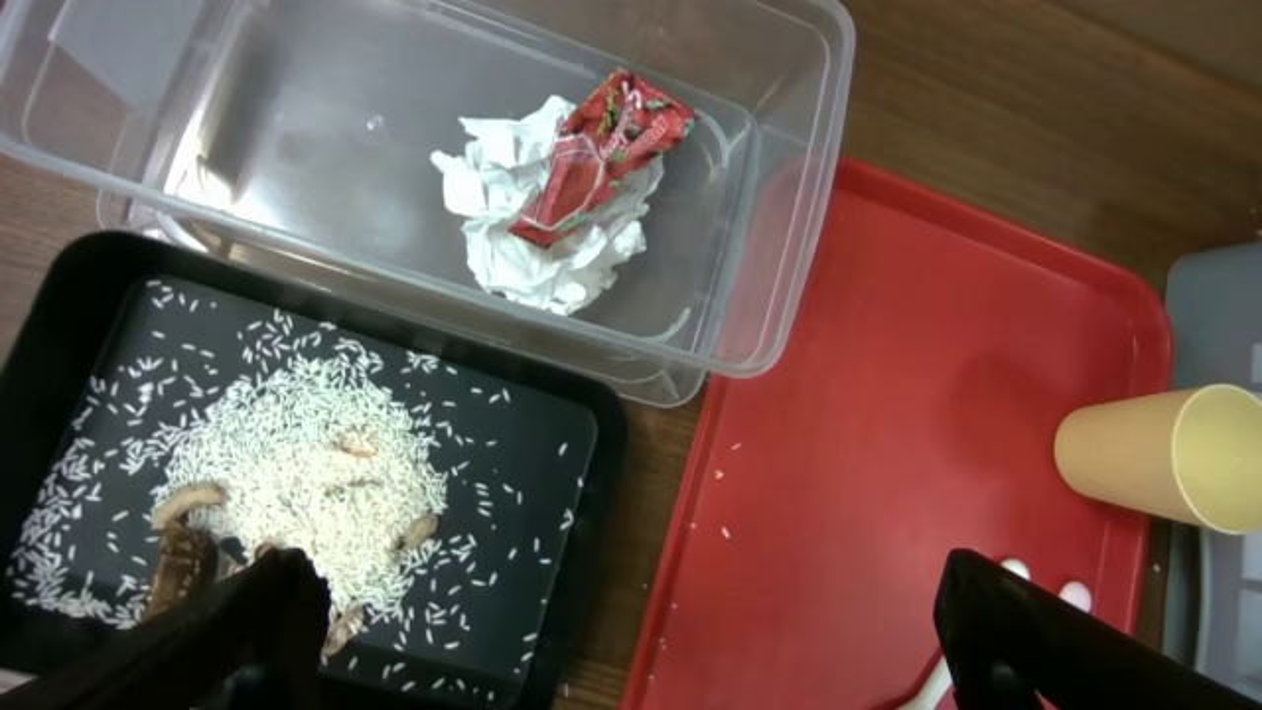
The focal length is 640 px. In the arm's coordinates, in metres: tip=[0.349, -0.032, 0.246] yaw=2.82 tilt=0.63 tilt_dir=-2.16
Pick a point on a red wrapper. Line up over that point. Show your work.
Red wrapper: at (628, 125)
Where the gripper would land: (539, 488)
Gap right in the image ≈ 0.041 m
Gap up in the image ≈ 0.197 m
Image right, in the arm's axes = (cos(yaw), sin(yaw)) = (cos(2.82), sin(2.82)) = (-0.949, 0.316)
Image up, in the arm's axes = (-sin(yaw), cos(yaw)) = (-0.316, -0.949)
Move = gap right × image right + gap up × image up = 0.041 × (-0.949, 0.316) + 0.197 × (-0.316, -0.949) = (-0.101, -0.174) m
Goal = tip + move = (0.349, -0.032) + (-0.101, -0.174) = (0.248, -0.206) m
Distance to move = √((-0.101)² + (-0.174)²) = 0.201 m
Lined up before moving (within 0.02 m)? 0.201 ≥ 0.02, so no
